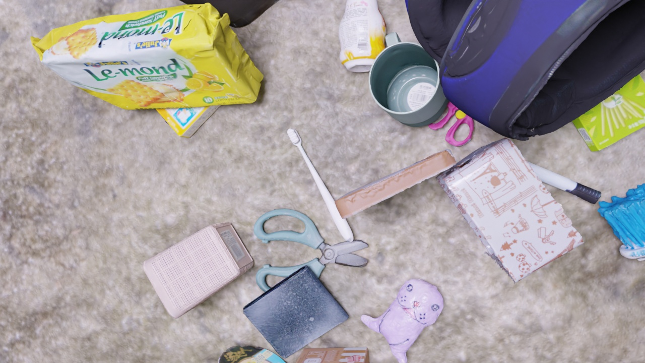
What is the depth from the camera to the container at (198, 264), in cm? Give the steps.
Edge pixels: (156, 292), (242, 241)
Real span across the line of sight ≈ 14.0 cm
Apparent span = √((242 − 156)² + (292 − 241)²) = 100 px
Focal length ≈ 460 px
Distance from the camera = focal length × real span / apparent span = 460 × 14.0 / 100 = 64.4 cm
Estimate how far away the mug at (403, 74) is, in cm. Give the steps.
Edge pixels: (373, 64), (447, 103)
Real span across the line of sight ≈ 10.5 cm
Apparent span = √((447 − 373)² + (103 − 64)²) = 84 px
Distance from the camera = focal length × real span / apparent span = 460 × 10.5 / 84 = 57.5 cm
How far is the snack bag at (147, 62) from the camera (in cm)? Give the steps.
Edge pixels: (46, 64), (245, 51)
Real span across the line of sight ≈ 25.3 cm
Apparent span = √((245 − 46)² + (64 − 51)²) = 199 px
Distance from the camera = focal length × real span / apparent span = 460 × 25.3 / 199 = 58.5 cm
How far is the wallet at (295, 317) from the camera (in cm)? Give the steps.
Edge pixels: (262, 335), (329, 291)
Real span across the line of sight ≈ 11.2 cm
Apparent span = √((329 − 262)² + (335 − 291)²) = 80 px
Distance from the camera = focal length × real span / apparent span = 460 × 11.2 / 80 = 64.4 cm
